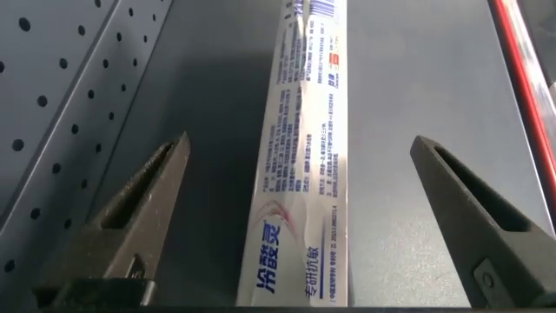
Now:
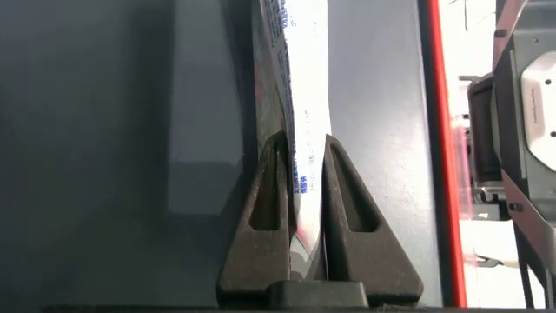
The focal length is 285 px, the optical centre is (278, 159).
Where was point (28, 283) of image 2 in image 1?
[163, 298]
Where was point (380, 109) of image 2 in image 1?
[500, 174]
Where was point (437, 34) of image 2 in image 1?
[535, 122]
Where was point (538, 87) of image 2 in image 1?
out of view
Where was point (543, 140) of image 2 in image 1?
out of view
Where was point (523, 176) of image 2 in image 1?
out of view
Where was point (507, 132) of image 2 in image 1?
out of view
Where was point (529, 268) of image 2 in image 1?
out of view
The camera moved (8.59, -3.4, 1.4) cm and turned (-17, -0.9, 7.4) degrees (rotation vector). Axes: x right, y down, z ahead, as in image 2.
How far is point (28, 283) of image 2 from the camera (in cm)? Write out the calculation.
In image 1: (163, 298)
Lens distortion: small
Corrected for the turn = (163, 298) rotated by (17, 0.9, -7.4) degrees = (191, 215)
Disparity in x = 191 - 28 = 163 px
Pixels from centre = 191 - 278 = -87 px
Depth = (focal length * move right - pixels from centre * move ahead) / disparity = (285 * 8.59 - (-87) * 1.4) / 163 = (2448.15 - (-121.8)) / 163 = 2569.95 / 163 = 15.8 cm
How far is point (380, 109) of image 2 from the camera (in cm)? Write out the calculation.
In image 1: (500, 174)
Lens distortion: small
Corrected for the turn = (500, 174) rotated by (17, 0.9, -7.4) degrees = (512, 57)
Disparity in x = 512 - 380 = 132 px
Pixels from centre = 512 - 278 = 234 px
Depth = (focal length * move right - pixels from centre * move ahead) / disparity = (285 * 8.59 - 234 * 1.4) / 132 = (2448.15 - 327.6) / 132 = 2120.55 / 132 = 16.1 cm
